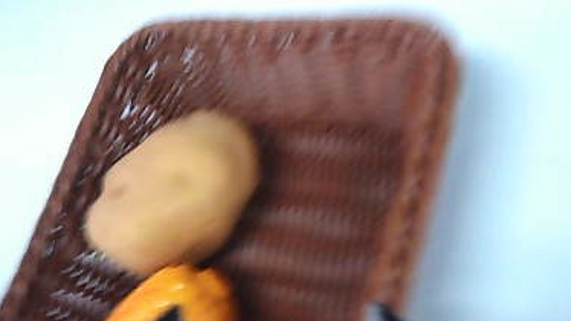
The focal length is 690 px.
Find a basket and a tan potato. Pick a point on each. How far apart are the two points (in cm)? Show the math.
Basket: at (345, 100), depth ~ 35.5 cm
Tan potato: at (171, 199), depth ~ 31.3 cm
Gap across the image ~ 9.8 cm
Depth gap = 35.5 - 31.3 = 4.2 cm
Total distance = sqrt(gap across the image**2 + depth gap**2) = sqrt(9.8**2 + 4.2**2) = 10.7 cm
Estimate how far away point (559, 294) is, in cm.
30.6
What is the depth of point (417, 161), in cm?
28.4
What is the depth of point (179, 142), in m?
0.324
